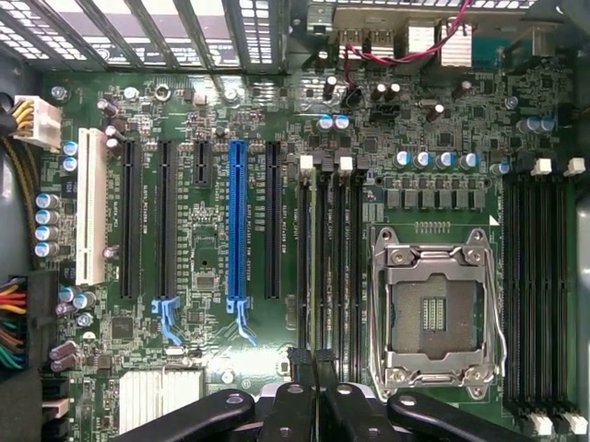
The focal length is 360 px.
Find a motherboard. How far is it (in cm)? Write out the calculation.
Location: (254, 218)
Opposite edges: (40, 257), (571, 243)
Apparent size = sqrt((571 - 40)^2 + (257 - 243)^2) = 531 px
True size: about 31.8 cm
Distance = focal length * true size / apparent size = 360 * 31.8 / 531 = 21.6 cm
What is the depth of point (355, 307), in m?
0.21
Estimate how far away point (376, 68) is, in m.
0.22
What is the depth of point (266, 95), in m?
0.22
